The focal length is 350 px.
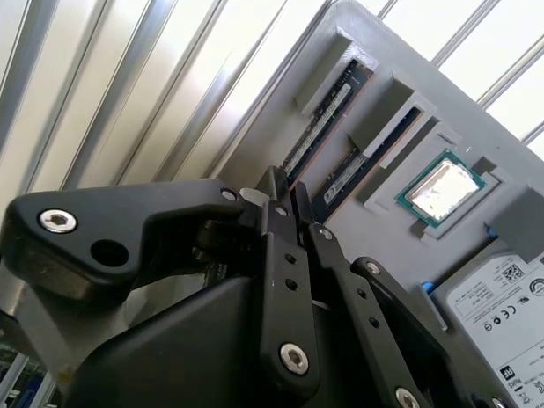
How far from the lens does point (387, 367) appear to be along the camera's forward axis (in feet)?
0.230

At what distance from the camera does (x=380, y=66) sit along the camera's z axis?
163mm

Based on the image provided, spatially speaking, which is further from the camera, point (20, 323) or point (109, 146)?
point (109, 146)

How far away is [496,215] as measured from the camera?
21.7 centimetres

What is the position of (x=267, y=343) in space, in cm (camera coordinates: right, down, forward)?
(-0.1, 2.5, 6.3)

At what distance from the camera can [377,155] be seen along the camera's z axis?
16.4cm

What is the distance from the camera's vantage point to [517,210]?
208 mm

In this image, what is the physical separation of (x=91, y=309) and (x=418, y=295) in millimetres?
225

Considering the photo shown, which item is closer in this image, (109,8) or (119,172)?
(109,8)

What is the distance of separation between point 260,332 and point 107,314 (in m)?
0.029

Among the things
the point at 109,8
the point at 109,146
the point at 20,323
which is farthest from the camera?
the point at 109,146

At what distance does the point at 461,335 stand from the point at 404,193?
99 mm

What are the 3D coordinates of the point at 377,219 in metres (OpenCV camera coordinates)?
(0.064, 0.009, 0.213)

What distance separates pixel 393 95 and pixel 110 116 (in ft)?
0.453

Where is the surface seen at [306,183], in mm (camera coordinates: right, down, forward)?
(19, -12, 195)

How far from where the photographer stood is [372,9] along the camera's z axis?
0.155m

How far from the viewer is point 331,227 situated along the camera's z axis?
0.701 feet

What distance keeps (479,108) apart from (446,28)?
45 millimetres

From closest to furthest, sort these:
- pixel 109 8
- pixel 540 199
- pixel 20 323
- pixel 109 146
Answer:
pixel 20 323, pixel 109 8, pixel 109 146, pixel 540 199

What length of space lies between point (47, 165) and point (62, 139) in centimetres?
1.9

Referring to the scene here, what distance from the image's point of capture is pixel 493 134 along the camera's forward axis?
188 mm

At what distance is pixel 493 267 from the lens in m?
0.215
